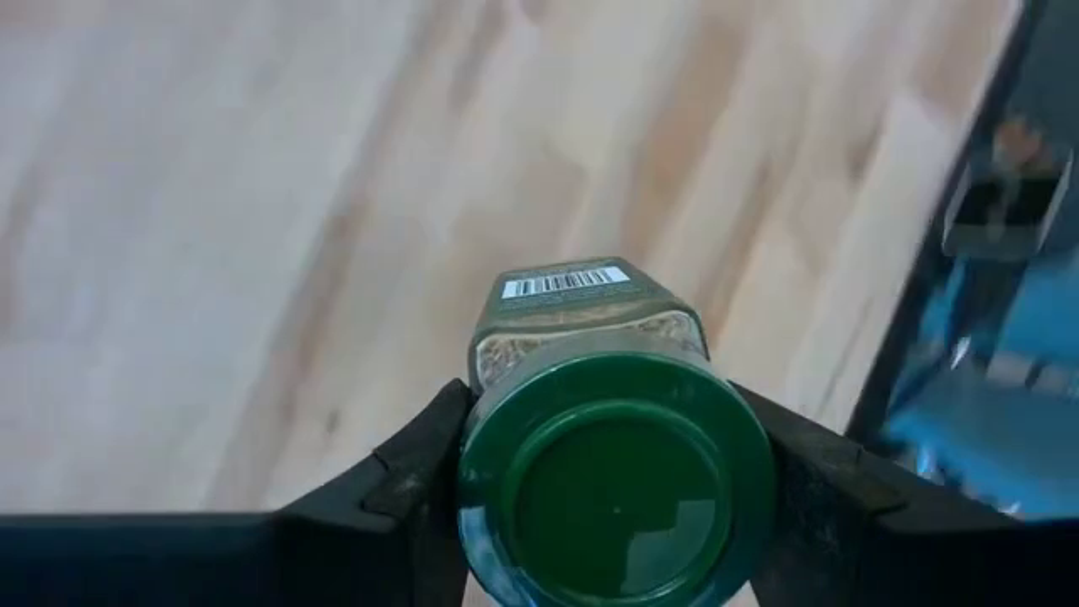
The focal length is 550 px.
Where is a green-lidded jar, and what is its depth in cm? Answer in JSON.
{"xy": [616, 472], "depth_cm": 7.6}
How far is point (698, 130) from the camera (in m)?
0.241
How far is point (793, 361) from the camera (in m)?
0.272
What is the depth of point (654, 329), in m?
0.094
